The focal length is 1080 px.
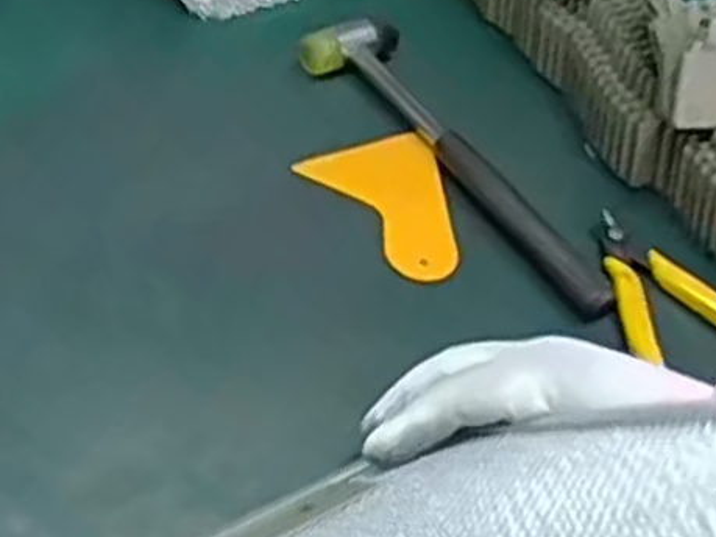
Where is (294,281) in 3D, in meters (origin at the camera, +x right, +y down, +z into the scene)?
(-0.032, 0.007, 0.539)

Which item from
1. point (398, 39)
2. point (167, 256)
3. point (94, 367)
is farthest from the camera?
point (398, 39)

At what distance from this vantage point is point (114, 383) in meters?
0.481

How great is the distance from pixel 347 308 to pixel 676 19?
243 mm

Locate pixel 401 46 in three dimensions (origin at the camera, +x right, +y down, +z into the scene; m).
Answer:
(0.026, -0.134, 0.657)

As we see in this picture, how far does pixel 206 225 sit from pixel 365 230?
0.082 metres

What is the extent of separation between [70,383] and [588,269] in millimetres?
262

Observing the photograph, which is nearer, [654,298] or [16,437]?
[16,437]

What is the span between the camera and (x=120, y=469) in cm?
45.1

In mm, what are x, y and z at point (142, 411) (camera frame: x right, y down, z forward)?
(-96, 63, 473)

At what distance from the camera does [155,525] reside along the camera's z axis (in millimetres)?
433

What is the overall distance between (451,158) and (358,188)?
0.057 meters

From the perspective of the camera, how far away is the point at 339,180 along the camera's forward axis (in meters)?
0.580

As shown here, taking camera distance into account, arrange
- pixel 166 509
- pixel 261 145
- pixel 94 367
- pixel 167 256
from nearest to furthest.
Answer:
1. pixel 166 509
2. pixel 94 367
3. pixel 167 256
4. pixel 261 145

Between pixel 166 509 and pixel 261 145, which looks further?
pixel 261 145

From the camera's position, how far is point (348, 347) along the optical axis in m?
0.514

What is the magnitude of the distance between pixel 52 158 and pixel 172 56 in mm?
104

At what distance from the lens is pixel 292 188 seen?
1.896ft

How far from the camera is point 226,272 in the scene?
0.536 m

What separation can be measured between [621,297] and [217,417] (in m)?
0.216

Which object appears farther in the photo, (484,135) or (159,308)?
(484,135)

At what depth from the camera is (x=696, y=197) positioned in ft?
1.923

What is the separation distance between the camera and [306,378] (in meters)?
0.497
